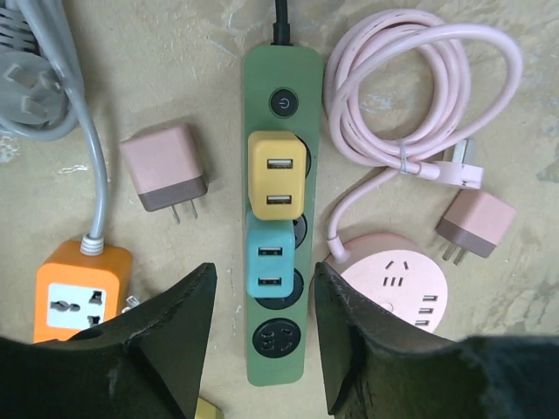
The pink charger seen at [162, 161]: how far in front of the fingers, along the direction the hand points (cm)?
7.6cm
The plug seen at [276, 152]: how far in front of the fingers, along the direction the hand points (cm)?
4.7cm
The green power strip: how far in front of the fingers, along the direction the hand points (cm)?
10.6cm
What side-to-side motion aligns the claw with the plug seen at [276, 152] (cm)?
right 0.5cm
Would you say the pink charger seen at [162, 161] is left or right of the gripper?
left
How far do I shift left or right to line up with the green power strip (cm)?
right 0.8cm
